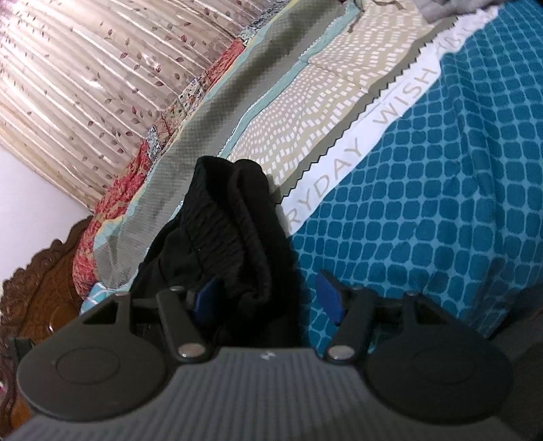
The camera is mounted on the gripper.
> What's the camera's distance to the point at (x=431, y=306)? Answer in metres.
About 0.075 metres from the camera.
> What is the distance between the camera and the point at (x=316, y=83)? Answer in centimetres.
It's 37.7 centimetres away.
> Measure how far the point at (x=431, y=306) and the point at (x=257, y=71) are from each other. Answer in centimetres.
Looks like 64.3 centimetres.
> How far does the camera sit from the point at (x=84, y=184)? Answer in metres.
Around 1.327 metres.
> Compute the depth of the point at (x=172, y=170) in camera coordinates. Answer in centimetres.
Approximately 71.4 centimetres.
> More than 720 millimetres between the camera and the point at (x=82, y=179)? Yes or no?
Yes.
